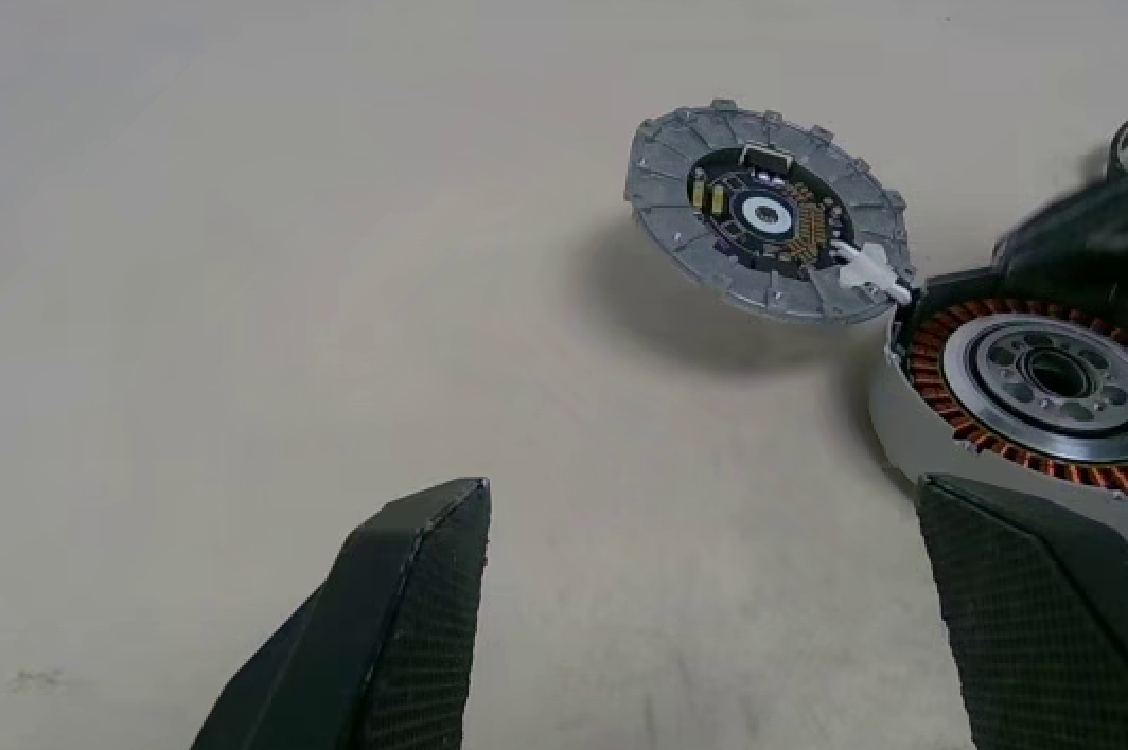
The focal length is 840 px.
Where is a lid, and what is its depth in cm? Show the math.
Pixel: (777, 219)
Edges: (630, 165), (910, 263)
Size in pixels = √((910 − 630)² + (263 − 165)²) = 297 px
Actual size ≈ 8.5 cm
Depth = focal length × actual size / size in pixels = 840 × 8.5 / 297 = 24.0 cm
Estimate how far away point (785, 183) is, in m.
0.254
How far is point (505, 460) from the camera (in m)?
0.214
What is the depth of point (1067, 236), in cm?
19.8
